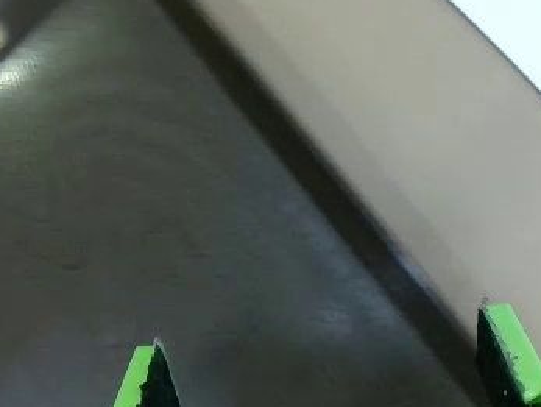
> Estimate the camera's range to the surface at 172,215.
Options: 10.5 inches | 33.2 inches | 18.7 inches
10.5 inches
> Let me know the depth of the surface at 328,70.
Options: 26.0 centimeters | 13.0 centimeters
26.0 centimeters
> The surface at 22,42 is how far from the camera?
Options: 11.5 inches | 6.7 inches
11.5 inches
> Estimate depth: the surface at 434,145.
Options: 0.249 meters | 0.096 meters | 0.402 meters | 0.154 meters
0.249 meters
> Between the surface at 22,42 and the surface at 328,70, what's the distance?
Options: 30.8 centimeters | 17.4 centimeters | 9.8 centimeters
17.4 centimeters
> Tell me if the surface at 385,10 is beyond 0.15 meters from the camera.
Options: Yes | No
Yes
